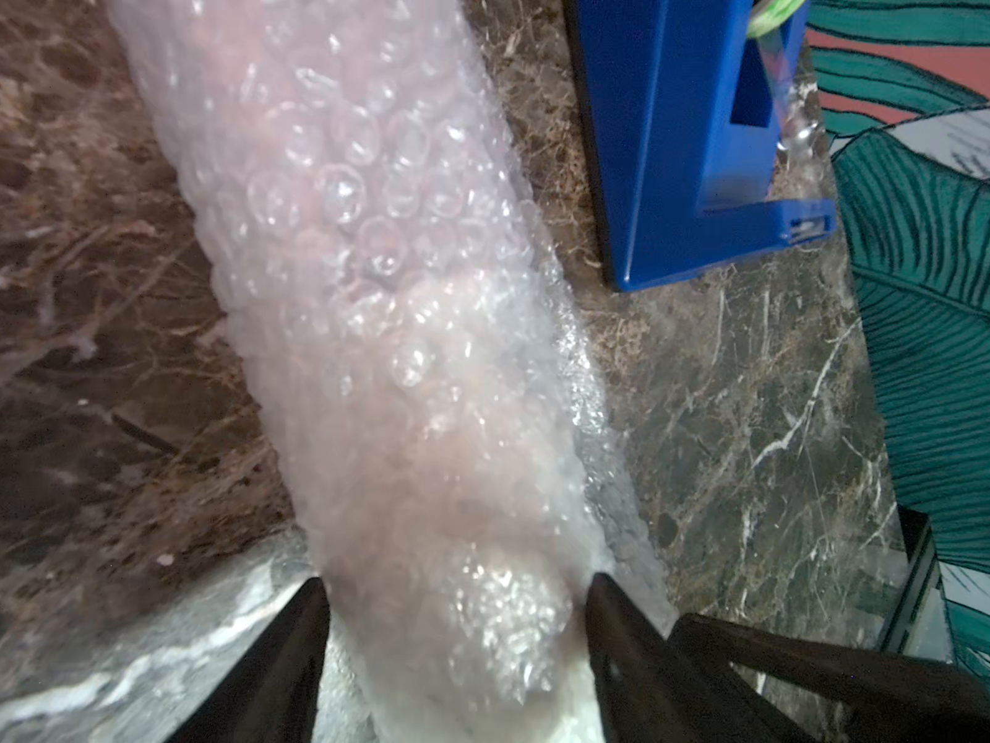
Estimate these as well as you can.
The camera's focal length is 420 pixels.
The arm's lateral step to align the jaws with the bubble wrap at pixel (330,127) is 25 millimeters left.
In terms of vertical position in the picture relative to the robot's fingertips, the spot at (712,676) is further down.
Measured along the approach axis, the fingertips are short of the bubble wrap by 31 millimeters.
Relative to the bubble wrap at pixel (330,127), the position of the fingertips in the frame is lower.
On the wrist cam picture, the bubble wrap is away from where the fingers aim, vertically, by 89 millimeters up.
